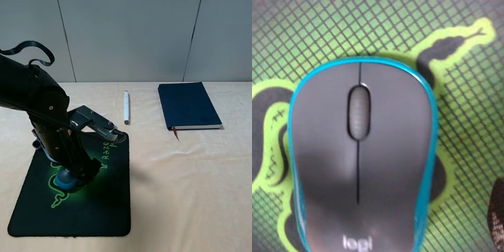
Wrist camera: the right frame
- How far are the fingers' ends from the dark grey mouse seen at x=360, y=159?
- About 2.2 cm
